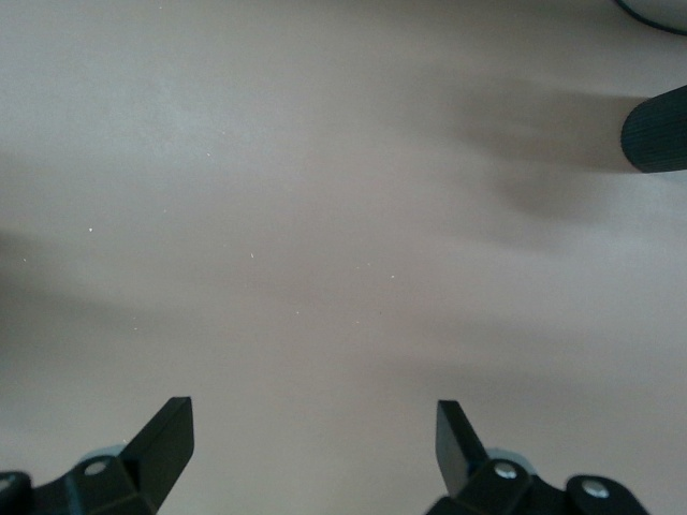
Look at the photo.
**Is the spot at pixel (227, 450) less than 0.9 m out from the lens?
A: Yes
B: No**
A

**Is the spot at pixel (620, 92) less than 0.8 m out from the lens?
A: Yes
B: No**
A

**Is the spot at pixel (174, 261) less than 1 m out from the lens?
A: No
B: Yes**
B

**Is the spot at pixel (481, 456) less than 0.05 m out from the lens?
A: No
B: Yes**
A

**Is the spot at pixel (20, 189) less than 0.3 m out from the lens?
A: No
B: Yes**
A

